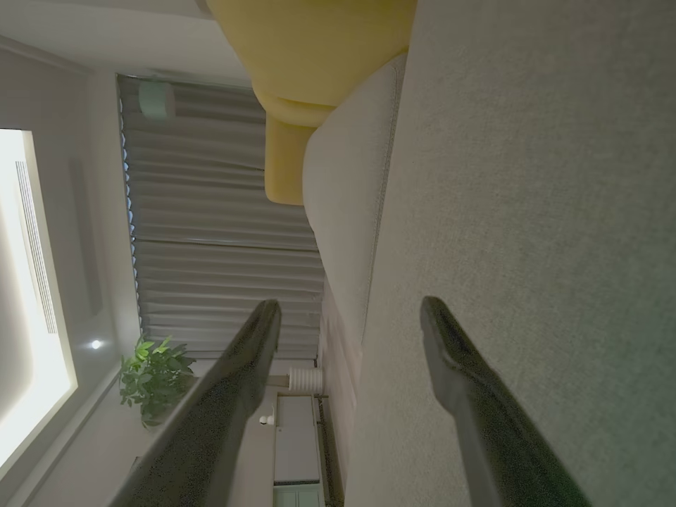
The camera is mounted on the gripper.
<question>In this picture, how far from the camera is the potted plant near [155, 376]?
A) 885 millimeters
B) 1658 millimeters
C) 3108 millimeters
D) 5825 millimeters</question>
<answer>C</answer>
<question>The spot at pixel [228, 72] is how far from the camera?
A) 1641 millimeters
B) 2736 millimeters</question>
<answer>B</answer>
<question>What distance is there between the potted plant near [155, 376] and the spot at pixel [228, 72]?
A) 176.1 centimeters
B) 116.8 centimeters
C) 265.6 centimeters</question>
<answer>C</answer>
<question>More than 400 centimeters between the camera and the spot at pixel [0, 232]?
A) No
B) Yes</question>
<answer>A</answer>
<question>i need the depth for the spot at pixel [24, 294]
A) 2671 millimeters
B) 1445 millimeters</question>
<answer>A</answer>
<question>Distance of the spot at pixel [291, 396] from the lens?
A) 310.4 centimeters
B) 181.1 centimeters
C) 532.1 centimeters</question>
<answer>A</answer>
